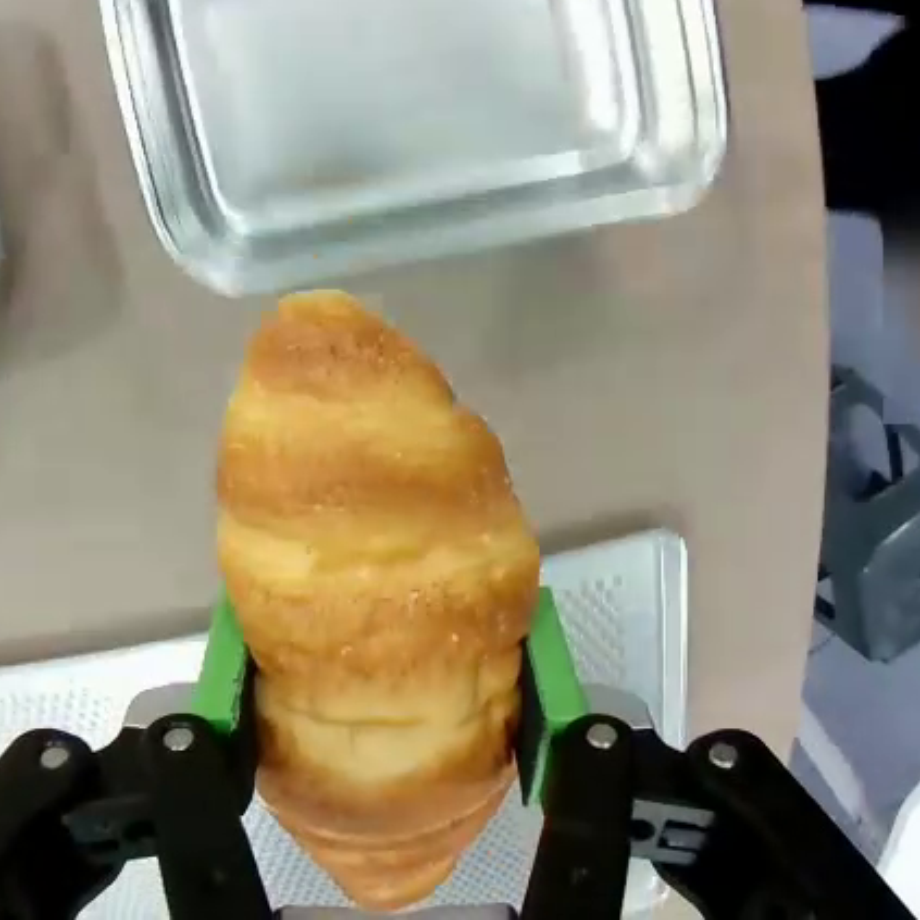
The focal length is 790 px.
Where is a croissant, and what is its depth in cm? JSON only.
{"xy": [373, 531], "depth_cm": 11.0}
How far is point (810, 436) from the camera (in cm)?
33.3
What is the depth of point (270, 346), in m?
0.118
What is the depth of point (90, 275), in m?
0.282
